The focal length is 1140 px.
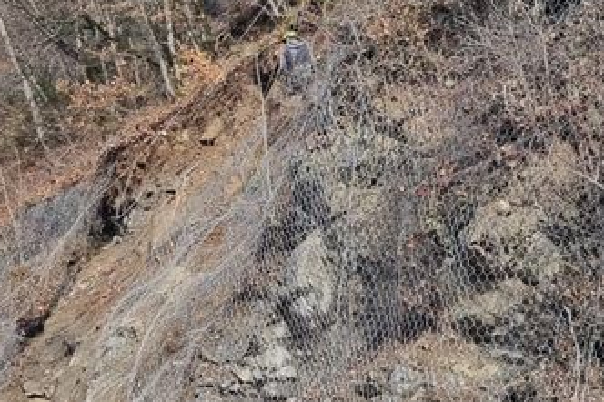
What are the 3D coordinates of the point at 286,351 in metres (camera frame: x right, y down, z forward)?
(-0.14, 1.37, 10.28)

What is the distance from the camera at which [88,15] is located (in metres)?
19.2

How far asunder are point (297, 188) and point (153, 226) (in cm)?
359

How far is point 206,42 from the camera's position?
703 inches

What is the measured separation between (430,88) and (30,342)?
6440 millimetres

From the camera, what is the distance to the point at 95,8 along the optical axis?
19573 mm

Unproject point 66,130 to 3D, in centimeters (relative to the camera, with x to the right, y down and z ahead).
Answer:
(-431, -130, 2077)

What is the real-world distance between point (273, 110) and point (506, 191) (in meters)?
4.79

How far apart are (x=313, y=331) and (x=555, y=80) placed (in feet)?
9.84

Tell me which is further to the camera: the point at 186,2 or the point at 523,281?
the point at 186,2

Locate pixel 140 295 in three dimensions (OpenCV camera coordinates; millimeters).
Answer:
(-1784, 1048, 12557)

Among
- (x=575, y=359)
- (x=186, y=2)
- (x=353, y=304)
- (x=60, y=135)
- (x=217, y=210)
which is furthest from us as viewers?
(x=60, y=135)

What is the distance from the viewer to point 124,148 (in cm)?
1560

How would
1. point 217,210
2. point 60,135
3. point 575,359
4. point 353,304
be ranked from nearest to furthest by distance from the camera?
point 575,359, point 353,304, point 217,210, point 60,135

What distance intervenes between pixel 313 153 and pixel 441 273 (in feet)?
7.81

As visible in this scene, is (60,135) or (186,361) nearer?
(186,361)

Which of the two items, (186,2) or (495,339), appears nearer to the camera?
(495,339)

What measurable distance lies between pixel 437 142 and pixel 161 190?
5549mm

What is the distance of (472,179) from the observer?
31.3ft

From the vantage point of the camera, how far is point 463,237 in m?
9.31

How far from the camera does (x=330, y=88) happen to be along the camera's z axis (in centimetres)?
1150

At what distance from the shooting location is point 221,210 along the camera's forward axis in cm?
1292

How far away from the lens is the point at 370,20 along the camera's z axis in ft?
38.7
